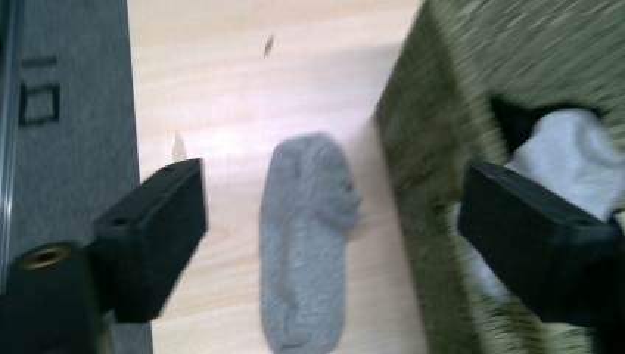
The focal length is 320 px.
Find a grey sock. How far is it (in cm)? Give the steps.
Pixel: (308, 211)
Edge pixels: (261, 244), (345, 244)
Span in the image = 345 - 261 = 84 px
True span ≈ 5.9 cm
Distance from the camera = focal length · true span / span in the image = 320 · 5.9 / 84 = 22.5 cm
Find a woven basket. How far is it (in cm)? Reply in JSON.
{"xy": [532, 50], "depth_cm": 20.3}
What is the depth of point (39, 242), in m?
0.817
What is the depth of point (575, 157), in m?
0.218
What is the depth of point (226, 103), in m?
0.250
